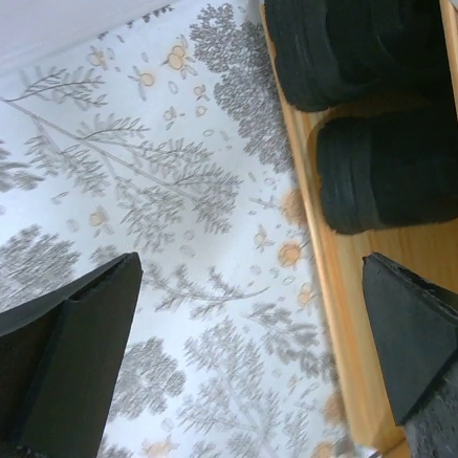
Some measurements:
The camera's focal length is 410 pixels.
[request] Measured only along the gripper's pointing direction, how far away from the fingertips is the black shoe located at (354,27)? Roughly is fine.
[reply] Around 139mm to go.
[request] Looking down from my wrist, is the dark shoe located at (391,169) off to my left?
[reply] no
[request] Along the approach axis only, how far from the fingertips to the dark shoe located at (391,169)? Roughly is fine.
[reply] Around 108mm forward.
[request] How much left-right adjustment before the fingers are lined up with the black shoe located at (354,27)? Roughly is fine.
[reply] Looks like 56mm to the right.
